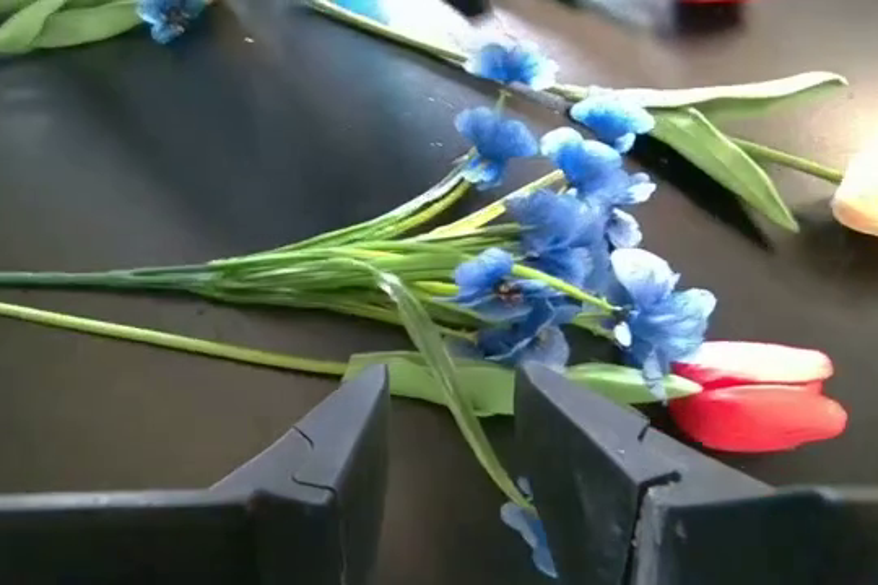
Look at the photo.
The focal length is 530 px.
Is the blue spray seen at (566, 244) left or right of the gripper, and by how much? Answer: 40 mm right
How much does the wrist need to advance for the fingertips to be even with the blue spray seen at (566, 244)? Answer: approximately 73 mm
